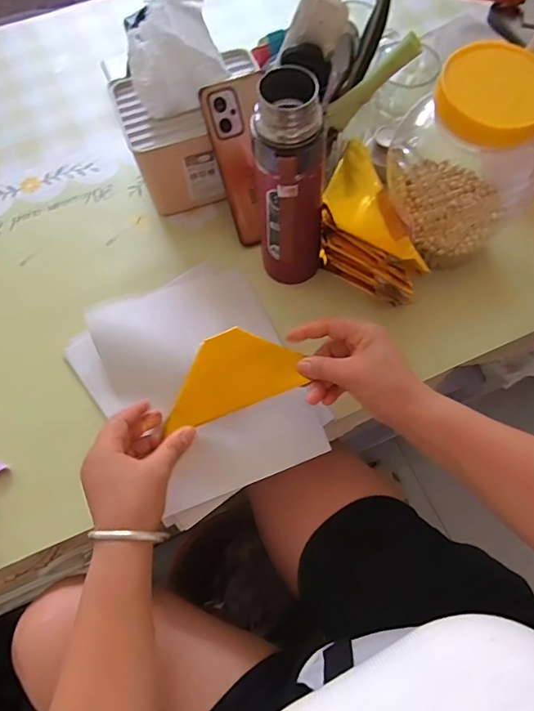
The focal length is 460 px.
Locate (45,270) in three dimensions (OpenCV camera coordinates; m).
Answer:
(-0.269, -0.100, 0.593)

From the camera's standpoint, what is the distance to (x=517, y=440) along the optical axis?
362 millimetres

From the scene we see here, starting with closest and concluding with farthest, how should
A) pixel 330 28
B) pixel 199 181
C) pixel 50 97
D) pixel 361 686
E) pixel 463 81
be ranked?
1. pixel 361 686
2. pixel 463 81
3. pixel 330 28
4. pixel 199 181
5. pixel 50 97

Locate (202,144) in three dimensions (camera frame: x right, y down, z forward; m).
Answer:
(-0.068, -0.223, 0.527)

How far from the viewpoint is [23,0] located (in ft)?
3.577

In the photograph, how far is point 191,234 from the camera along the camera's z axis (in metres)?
0.595

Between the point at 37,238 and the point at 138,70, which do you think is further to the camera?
the point at 37,238

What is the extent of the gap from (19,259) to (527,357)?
2.702ft

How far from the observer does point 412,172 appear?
0.539 meters

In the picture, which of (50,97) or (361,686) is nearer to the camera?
(361,686)

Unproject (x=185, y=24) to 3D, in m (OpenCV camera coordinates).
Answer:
(-0.081, -0.330, 0.509)

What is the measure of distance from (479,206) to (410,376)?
0.245 metres

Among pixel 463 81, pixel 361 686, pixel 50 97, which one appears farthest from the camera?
pixel 50 97

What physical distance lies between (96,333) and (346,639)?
411 millimetres

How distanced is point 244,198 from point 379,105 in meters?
0.208

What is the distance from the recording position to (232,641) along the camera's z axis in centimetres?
47.1

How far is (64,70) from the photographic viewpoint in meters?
0.741

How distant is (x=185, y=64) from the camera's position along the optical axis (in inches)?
20.28

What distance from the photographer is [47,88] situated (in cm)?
72.2

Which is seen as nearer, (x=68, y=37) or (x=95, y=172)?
(x=95, y=172)

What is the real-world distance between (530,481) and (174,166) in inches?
18.89

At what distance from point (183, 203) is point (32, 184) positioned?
0.703 feet

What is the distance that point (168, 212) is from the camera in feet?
1.959
